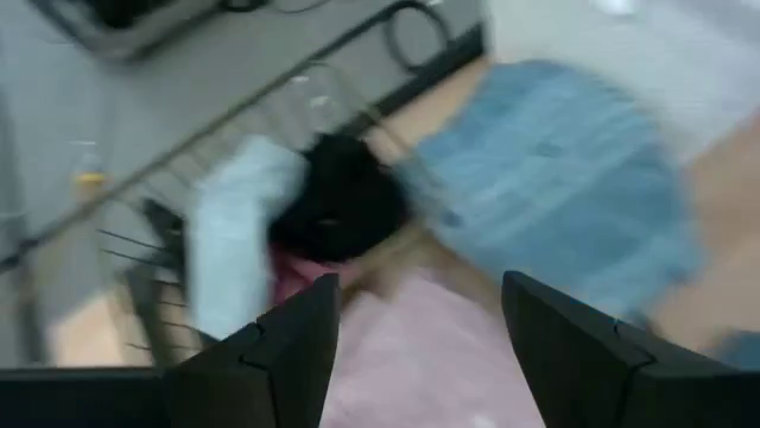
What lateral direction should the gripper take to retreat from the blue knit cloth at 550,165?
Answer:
left
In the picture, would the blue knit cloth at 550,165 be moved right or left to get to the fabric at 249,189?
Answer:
left
